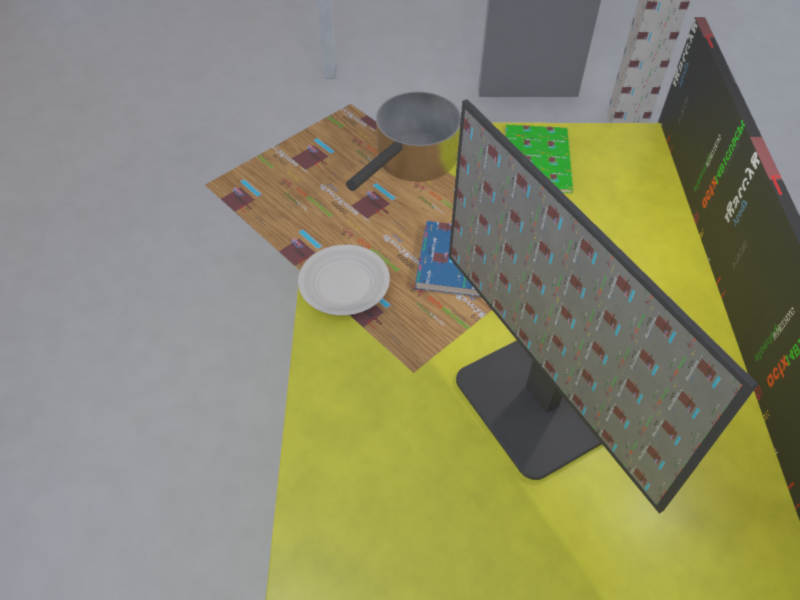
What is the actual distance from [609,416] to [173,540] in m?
1.128

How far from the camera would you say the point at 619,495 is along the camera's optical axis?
1068 mm

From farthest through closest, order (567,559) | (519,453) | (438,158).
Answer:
(438,158)
(519,453)
(567,559)

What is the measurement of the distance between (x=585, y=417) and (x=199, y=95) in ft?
6.985

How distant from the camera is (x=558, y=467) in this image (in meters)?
1.085

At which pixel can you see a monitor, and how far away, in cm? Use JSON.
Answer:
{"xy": [579, 332], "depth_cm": 93.4}

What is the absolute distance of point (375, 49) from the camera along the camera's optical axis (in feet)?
9.347

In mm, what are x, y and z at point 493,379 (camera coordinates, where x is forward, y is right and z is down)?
(1177, 151, 128)

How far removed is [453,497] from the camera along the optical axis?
1.065m

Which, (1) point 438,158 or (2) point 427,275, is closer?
(2) point 427,275

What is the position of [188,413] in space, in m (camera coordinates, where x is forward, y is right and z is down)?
(1.858, -0.538, 0.289)

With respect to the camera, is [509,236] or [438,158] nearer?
[509,236]

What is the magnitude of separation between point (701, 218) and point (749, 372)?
1.082 ft

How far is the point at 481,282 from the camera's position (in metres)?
1.134

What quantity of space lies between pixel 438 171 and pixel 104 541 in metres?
1.114

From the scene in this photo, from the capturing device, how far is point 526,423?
3.702 ft

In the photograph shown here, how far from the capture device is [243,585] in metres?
1.598

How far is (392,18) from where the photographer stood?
298.5 cm
